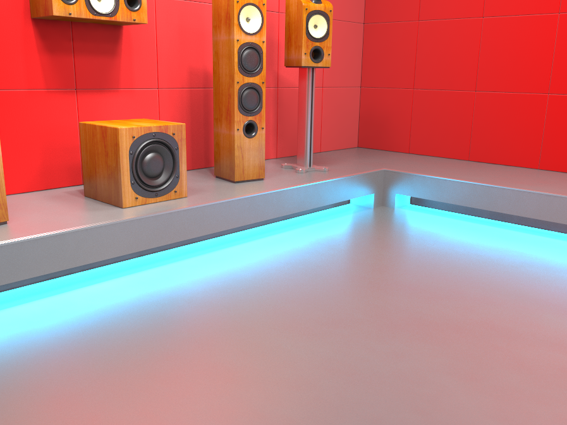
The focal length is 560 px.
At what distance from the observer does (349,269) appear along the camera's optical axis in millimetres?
2515

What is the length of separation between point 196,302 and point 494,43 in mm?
2903

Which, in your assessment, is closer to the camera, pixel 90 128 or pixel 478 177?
pixel 90 128

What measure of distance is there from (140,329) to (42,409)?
0.49m

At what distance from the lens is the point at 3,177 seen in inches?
86.1

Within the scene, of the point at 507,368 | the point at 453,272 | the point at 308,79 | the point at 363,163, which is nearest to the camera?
the point at 507,368

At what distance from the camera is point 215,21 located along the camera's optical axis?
307 centimetres

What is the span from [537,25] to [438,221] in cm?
148

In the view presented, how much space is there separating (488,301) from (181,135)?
1.55m

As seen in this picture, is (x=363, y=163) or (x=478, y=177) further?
(x=363, y=163)

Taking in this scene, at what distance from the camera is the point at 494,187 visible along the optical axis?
10.5ft

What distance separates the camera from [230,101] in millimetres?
3049

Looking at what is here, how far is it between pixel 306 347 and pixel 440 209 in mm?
2167

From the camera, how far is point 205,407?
146 cm

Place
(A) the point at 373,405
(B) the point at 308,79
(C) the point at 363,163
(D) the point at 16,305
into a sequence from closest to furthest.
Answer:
1. (A) the point at 373,405
2. (D) the point at 16,305
3. (B) the point at 308,79
4. (C) the point at 363,163

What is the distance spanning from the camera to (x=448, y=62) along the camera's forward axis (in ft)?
13.5

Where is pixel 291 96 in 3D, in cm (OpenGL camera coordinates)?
(6, 84, -407)

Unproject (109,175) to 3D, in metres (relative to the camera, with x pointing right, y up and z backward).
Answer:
(-0.79, 0.17, -2.54)

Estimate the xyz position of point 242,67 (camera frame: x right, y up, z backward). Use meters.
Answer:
(-0.22, 0.77, -3.00)

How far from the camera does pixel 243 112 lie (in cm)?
306

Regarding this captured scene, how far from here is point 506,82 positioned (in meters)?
3.85

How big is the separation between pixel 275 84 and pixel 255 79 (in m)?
0.89

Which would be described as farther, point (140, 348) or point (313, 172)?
point (313, 172)
